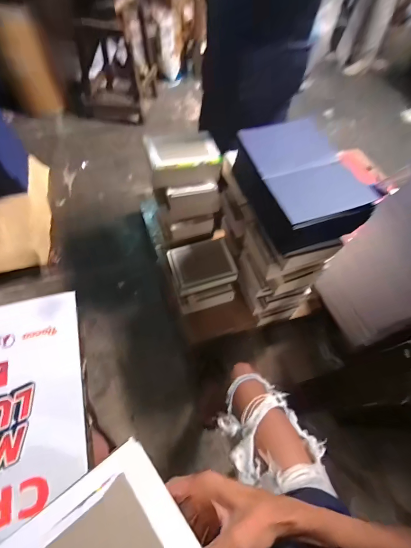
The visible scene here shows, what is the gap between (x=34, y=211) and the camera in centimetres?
135.6

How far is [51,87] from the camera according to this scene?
1904 millimetres

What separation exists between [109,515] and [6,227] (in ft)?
4.429

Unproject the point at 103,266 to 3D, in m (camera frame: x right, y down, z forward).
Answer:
(-0.481, -0.037, 1.272)

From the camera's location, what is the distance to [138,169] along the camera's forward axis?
1.708m

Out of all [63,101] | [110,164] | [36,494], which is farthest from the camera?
[63,101]

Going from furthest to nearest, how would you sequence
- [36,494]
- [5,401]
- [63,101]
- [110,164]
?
[63,101] → [110,164] → [5,401] → [36,494]

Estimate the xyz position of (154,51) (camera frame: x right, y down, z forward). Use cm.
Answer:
(-38.9, -167.8, 203.1)

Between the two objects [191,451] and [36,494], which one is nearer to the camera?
[36,494]

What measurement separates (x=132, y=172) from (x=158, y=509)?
1.735m

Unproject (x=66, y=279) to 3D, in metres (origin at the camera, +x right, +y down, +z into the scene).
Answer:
(-0.639, 0.027, 1.234)

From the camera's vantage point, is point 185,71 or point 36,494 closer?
point 36,494

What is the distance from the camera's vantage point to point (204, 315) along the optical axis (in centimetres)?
117.4

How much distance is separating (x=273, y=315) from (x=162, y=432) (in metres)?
0.642

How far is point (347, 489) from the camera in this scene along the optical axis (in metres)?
0.942

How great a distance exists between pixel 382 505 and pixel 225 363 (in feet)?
2.330

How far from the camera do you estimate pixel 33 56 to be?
177.2cm

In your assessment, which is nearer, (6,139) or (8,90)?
(6,139)

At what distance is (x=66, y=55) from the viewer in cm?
187.5

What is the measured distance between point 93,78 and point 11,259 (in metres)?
1.615

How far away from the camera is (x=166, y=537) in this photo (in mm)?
250

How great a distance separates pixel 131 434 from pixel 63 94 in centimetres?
228.4

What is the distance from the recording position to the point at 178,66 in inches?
85.46
